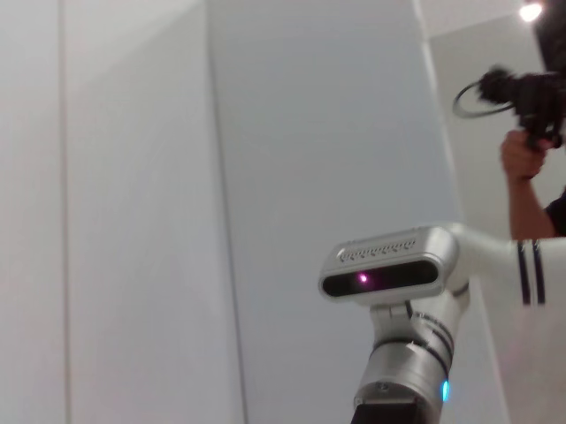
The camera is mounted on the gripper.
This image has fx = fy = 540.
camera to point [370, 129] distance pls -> 34.7 inches.
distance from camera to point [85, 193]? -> 24.8 inches.
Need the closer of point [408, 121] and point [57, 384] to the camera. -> Point [57, 384].
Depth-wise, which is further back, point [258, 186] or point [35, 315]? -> Point [258, 186].
